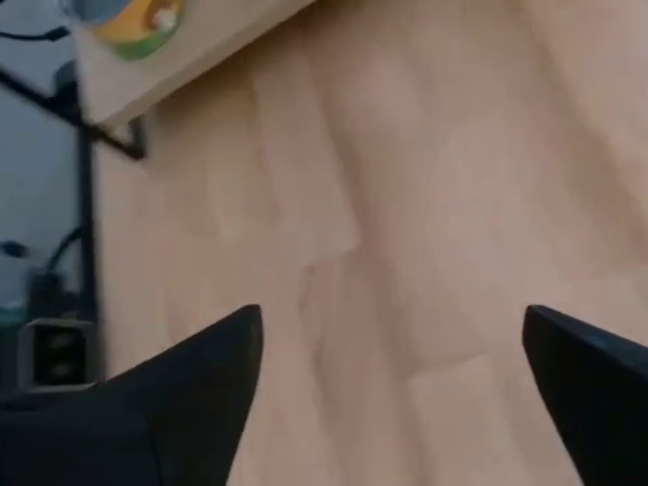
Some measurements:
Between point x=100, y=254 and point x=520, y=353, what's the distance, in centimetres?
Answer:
about 29.6 cm
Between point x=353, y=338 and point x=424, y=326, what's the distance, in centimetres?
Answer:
about 4.1 cm
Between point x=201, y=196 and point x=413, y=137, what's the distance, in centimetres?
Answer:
about 15.3 cm
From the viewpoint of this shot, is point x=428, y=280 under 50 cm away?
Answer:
yes
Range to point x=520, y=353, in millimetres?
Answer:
about 207 mm
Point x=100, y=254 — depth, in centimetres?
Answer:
about 33.8 cm
